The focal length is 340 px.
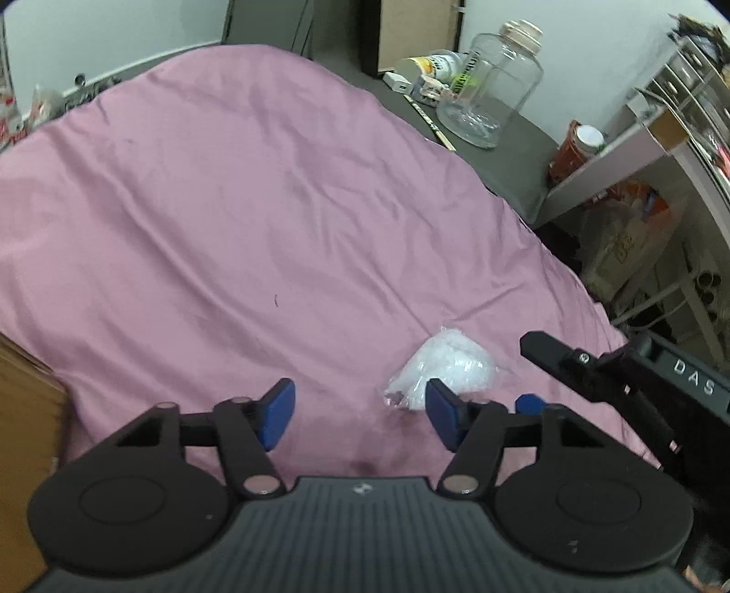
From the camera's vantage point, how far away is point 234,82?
0.308 m

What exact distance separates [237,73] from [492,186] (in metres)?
0.363

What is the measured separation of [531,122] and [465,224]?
0.599 m

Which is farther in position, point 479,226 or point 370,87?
point 370,87

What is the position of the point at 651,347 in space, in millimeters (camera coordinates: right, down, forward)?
(112, 17, 95)

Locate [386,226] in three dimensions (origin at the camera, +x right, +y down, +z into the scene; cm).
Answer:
(2.1, -6.4, 27.7)

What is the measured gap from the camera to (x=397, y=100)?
471mm

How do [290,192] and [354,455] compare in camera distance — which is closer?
[354,455]

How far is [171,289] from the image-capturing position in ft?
0.642

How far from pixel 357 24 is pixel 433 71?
6.41 inches

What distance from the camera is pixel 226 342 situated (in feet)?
0.637

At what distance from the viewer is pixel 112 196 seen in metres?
0.206

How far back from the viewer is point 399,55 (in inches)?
19.63

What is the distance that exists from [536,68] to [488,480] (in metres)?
0.535

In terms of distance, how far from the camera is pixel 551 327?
0.274m

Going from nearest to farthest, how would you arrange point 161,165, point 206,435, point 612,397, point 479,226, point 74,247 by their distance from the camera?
1. point 206,435
2. point 612,397
3. point 74,247
4. point 161,165
5. point 479,226

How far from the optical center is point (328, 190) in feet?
0.892

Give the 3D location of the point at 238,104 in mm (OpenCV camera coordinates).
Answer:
(-127, -206, 291)

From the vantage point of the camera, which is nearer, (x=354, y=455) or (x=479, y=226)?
(x=354, y=455)

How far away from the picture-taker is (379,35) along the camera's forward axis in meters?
0.434

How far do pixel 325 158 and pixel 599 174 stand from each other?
1.172 feet

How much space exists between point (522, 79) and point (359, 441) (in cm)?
50.1

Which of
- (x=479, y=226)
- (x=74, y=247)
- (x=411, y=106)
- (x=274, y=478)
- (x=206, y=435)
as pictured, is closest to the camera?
(x=274, y=478)
